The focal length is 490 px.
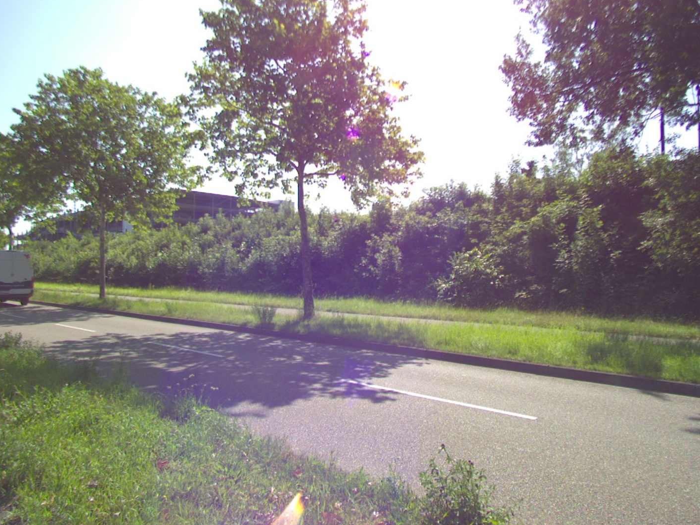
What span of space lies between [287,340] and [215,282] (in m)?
24.1

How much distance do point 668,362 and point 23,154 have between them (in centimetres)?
2349

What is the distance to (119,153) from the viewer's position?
23103 mm

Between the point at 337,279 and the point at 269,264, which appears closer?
the point at 337,279

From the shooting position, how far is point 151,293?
117ft

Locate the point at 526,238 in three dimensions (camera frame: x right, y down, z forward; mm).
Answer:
(8251, -1127, 23647)

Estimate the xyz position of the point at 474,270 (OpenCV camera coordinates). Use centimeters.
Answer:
(554, 35, 2246)

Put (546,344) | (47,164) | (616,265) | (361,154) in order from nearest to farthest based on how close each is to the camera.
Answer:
(546,344), (361,154), (616,265), (47,164)

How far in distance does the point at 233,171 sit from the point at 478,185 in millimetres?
18377

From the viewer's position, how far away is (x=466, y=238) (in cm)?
2672

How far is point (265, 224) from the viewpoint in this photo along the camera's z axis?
41000mm

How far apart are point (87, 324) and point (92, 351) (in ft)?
22.1

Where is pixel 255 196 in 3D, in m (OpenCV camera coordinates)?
(-3.36, -2.25, 17.22)

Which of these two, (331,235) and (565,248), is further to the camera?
(331,235)

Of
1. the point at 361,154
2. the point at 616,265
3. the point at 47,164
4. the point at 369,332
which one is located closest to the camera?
the point at 369,332

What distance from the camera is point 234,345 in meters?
11.2

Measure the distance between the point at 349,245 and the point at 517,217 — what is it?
31.8 feet

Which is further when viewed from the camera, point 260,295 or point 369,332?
point 260,295

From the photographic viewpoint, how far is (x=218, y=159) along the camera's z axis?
16.8 metres

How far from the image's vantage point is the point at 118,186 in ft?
68.8

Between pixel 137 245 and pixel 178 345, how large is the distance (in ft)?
133

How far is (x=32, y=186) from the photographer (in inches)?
837

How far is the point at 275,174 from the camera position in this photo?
16.8 m
